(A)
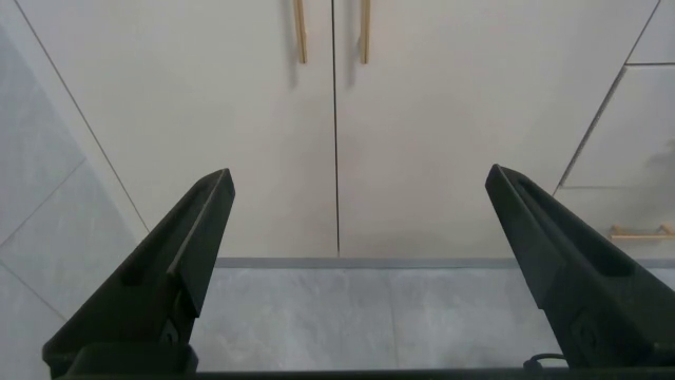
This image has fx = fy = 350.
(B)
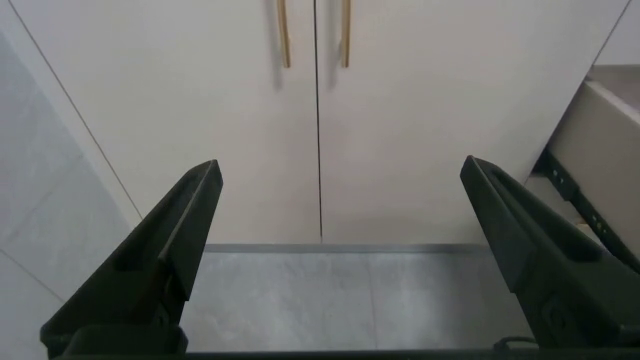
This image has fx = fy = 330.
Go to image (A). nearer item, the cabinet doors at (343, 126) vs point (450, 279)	cabinet doors at (343, 126)
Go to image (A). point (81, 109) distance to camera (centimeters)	52.0
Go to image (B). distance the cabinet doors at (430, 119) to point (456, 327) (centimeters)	49.6
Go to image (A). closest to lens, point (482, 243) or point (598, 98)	point (598, 98)
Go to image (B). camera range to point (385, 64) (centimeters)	46.4
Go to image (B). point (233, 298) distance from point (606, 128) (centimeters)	79.5
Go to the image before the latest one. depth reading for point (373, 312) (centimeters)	77.0
